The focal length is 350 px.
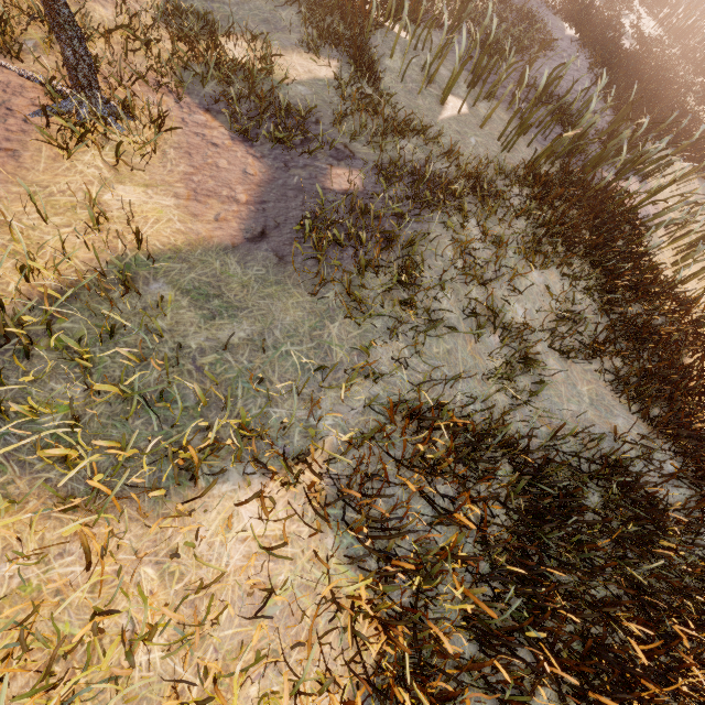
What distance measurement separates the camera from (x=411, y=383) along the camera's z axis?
146 inches

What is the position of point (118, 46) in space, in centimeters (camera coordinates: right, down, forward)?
(-344, -449, 518)

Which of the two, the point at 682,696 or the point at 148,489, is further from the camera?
the point at 682,696

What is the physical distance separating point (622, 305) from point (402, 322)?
514cm

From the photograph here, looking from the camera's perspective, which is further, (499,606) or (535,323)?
(535,323)

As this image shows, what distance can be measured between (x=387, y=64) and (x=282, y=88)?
2.78 meters

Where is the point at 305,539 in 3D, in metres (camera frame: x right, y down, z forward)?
(-0.35, 1.39, 2.62)

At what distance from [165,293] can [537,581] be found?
454 cm

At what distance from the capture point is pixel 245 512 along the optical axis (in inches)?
100

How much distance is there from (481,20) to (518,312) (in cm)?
1055

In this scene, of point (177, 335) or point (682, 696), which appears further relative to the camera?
point (682, 696)

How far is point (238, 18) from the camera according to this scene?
6.31 metres

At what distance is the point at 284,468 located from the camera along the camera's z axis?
9.21ft

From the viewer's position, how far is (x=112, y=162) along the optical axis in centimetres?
406

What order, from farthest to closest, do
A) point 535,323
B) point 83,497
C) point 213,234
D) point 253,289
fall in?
point 535,323 > point 213,234 > point 253,289 > point 83,497

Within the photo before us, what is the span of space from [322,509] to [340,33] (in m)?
8.16

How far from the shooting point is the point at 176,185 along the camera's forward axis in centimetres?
415

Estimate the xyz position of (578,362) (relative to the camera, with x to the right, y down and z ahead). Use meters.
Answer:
(3.54, 0.16, 5.51)

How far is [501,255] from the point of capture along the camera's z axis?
5.16 meters

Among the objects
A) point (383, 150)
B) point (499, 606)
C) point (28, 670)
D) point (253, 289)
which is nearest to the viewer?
point (28, 670)

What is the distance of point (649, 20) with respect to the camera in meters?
18.1

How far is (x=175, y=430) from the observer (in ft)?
8.79

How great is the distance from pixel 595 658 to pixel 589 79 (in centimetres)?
1516
